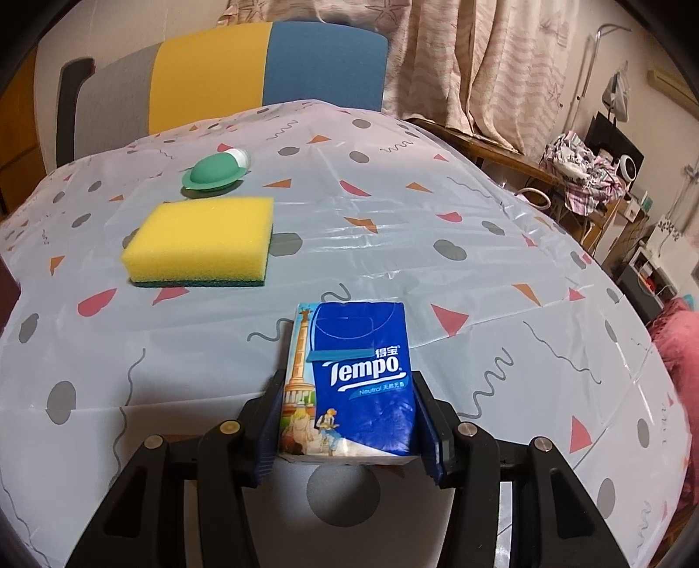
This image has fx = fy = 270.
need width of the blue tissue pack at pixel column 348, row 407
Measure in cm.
Close to 5.0 cm.
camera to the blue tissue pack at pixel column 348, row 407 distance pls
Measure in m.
About 0.096 m from the camera.
